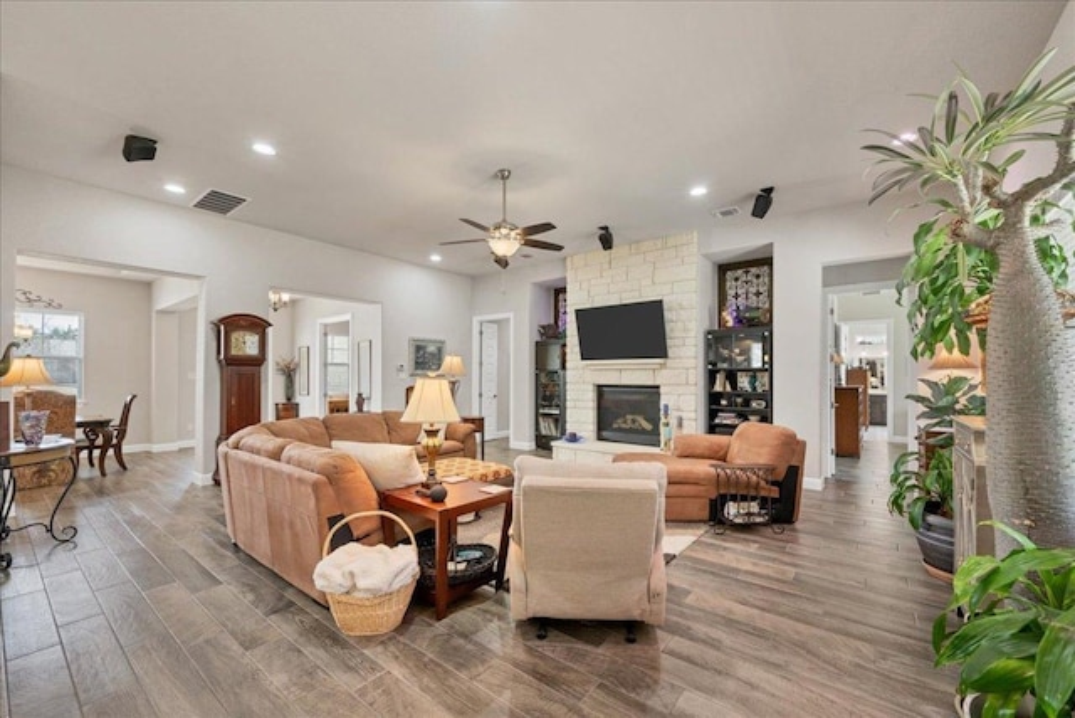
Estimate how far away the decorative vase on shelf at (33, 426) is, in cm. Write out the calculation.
Edges: (33, 410), (33, 446)
Real size ≈ 27.5 cm
Size in the image = 446 − 410 = 36 px
Focal length ≈ 470 px
Distance from the camera = focal length × real size ÷ size in the image = 470 × 27.5 ÷ 36 = 359.0 cm
